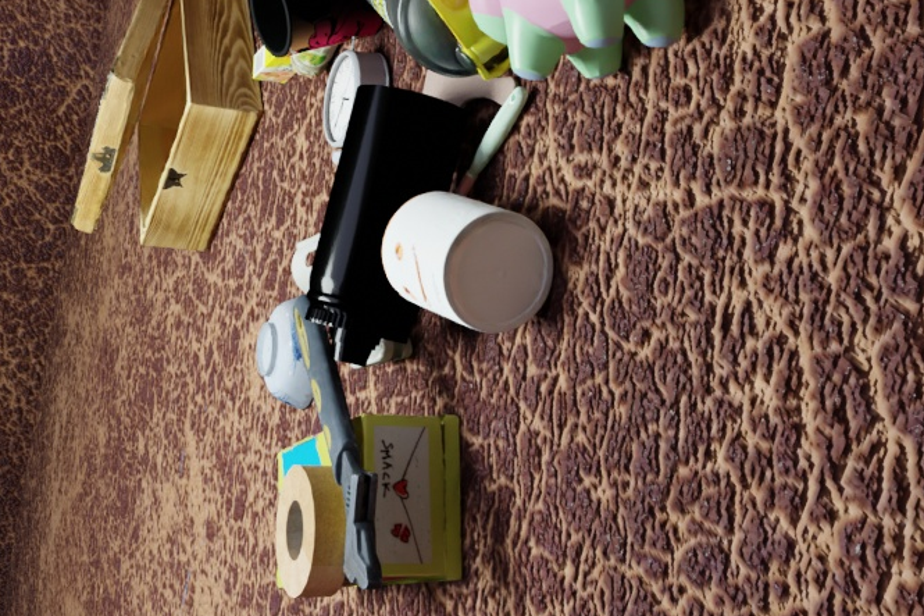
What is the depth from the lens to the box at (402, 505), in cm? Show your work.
Edges: (276, 505), (462, 505)
Actual span parallel to the image plane ≈ 14.5 cm
Span in the image = 462 - 276 = 186 px
Focal length ≈ 1270 px
Distance = focal length * actual span / span in the image = 1270 * 14.5 / 186 = 99.0 cm
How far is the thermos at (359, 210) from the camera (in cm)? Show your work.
Edges: (417, 93), (346, 363)
Actual span parallel to the image plane ≈ 20.6 cm
Span in the image = sqrt((417 - 346)^2 + (363 - 93)^2) = 279 px
Distance = focal length * actual span / span in the image = 1270 * 20.6 / 279 = 93.8 cm
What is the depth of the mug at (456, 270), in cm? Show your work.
Edges: (383, 233), (550, 289)
Actual span parallel to the image plane ≈ 11.8 cm
Span in the image = sqrt((550 - 383)^2 + (289 - 233)^2) = 176 px
Distance = focal length * actual span / span in the image = 1270 * 11.8 / 176 = 85.1 cm
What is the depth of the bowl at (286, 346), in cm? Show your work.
Edges: (291, 299), (299, 410)
Actual span parallel to the image plane ≈ 11.0 cm
Span in the image = sqrt((299 - 291)^2 + (410 - 299)^2) = 111 px
Distance = focal length * actual span / span in the image = 1270 * 11.0 / 111 = 125.9 cm
